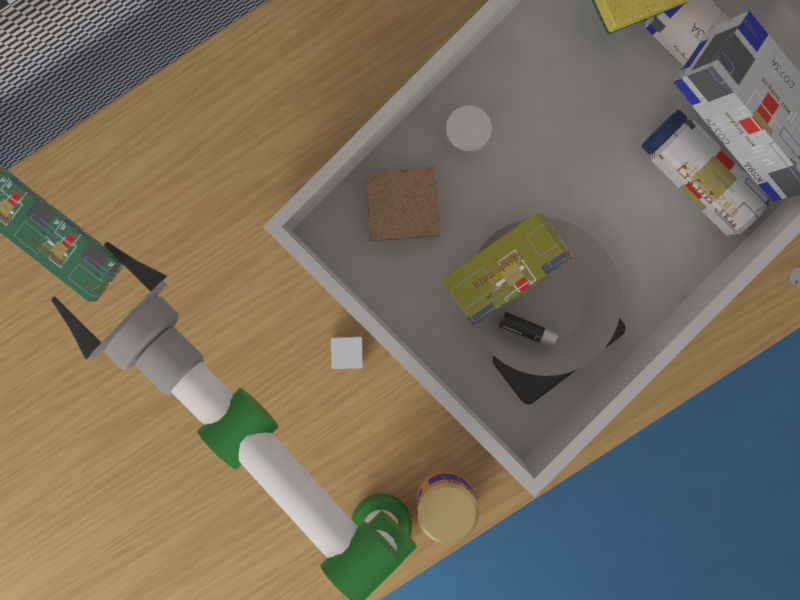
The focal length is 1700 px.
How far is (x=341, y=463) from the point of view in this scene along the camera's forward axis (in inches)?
76.65

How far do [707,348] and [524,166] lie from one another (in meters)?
0.295

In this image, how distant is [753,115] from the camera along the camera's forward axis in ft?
5.835

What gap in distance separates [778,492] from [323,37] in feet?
3.937

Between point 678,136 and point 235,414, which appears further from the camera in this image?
point 678,136

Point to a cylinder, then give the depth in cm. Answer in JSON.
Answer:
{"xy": [468, 129], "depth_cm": 189.0}

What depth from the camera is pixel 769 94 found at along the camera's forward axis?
5.898 feet

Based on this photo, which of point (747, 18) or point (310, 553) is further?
point (310, 553)

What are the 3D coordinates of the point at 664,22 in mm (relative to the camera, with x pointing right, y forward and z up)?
(291, 1873, 306)

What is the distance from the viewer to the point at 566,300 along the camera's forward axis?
1923 mm

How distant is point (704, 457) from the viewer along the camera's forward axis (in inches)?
106.74

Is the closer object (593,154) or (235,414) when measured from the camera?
(235,414)

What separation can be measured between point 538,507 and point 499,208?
893 millimetres

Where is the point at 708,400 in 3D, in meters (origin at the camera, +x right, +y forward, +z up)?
(0.491, 2.710, -0.160)

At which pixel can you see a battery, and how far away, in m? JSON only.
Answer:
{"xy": [528, 329], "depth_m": 1.890}

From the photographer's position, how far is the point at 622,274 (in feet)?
6.367

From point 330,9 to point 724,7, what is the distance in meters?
0.449

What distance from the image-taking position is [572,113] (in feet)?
6.359

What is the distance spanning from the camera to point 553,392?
1943 mm
